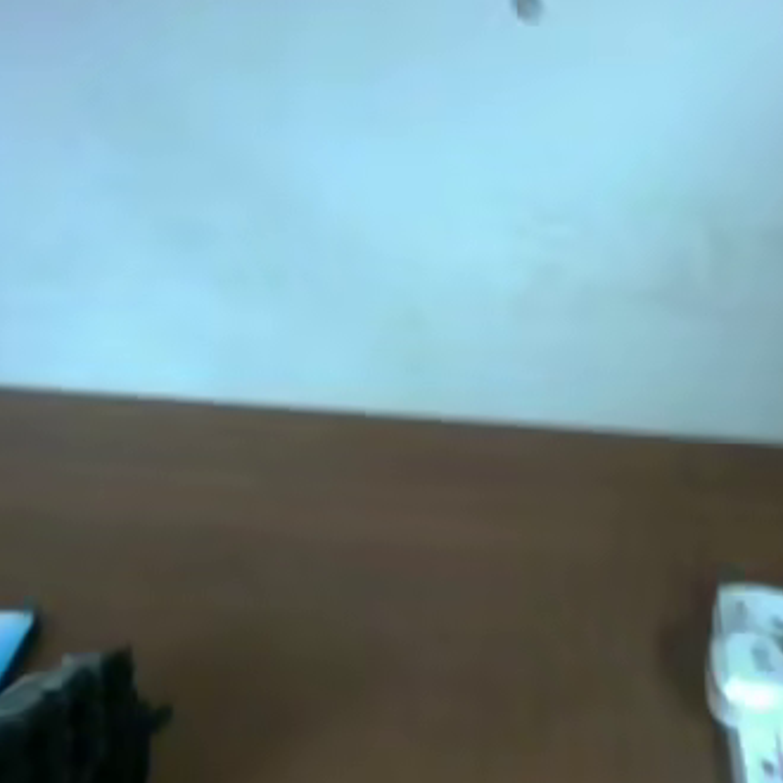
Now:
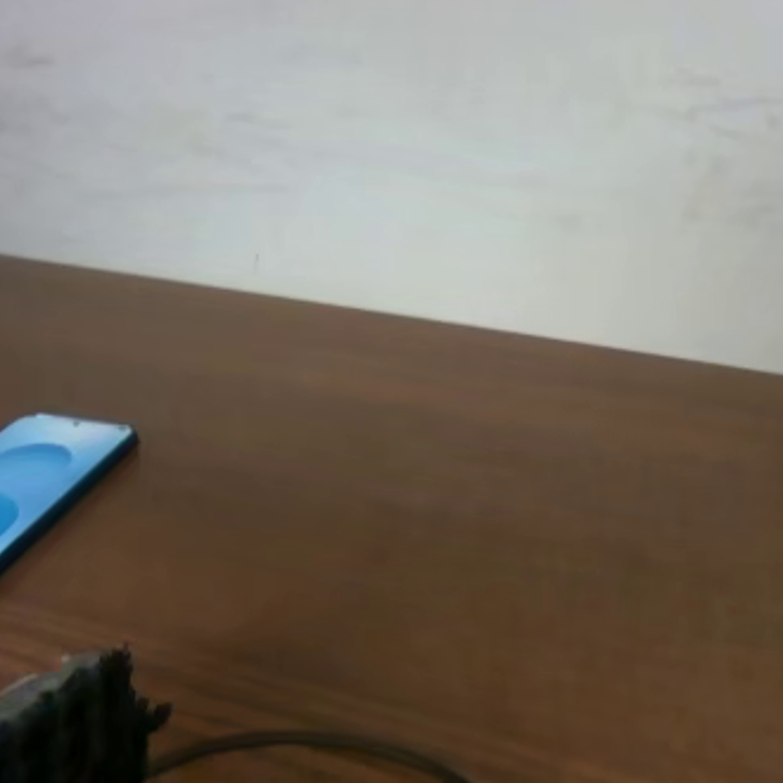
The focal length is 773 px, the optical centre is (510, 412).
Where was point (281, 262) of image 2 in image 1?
[152, 368]
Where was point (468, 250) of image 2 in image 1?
[331, 349]
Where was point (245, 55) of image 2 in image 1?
[78, 191]
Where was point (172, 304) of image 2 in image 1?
[51, 425]
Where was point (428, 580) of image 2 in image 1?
[315, 744]
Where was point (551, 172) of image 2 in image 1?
[397, 280]
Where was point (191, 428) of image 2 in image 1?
[89, 595]
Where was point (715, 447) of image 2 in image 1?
[564, 539]
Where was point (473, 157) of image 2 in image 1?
[321, 272]
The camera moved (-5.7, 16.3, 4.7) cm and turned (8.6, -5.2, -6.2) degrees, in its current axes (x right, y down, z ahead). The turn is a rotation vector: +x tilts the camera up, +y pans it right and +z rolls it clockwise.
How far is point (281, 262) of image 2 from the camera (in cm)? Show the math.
In image 1: (152, 368)
Lens distortion: small
With the camera's turn undone = (152, 368) rotated by (-8.6, 5.2, 6.2) degrees = (235, 450)
Parallax in y = 450 - 262 = 188 px
Pixels from centre = 450 - 412 = 38 px
Depth = (focal length × move down - pixels from centre × move ahead) / parallax = (773 × 16.3 - 38 × 4.7) / 188 = (12599.9 - 178.6) / 188 = 12421.3 / 188 = 66.1 cm
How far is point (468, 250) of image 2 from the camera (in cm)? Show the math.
In image 1: (331, 349)
Lens distortion: small
With the camera's turn undone = (331, 349) rotated by (-8.6, 5.2, 6.2) degrees = (405, 450)
Parallax in y = 450 - 250 = 200 px
Pixels from centre = 450 - 412 = 38 px
Depth = (focal length × move down - pixels from centre × move ahead) / parallax = (773 × 16.3 - 38 × 4.7) / 200 = (12599.9 - 178.6) / 200 = 12421.3 / 200 = 62.1 cm
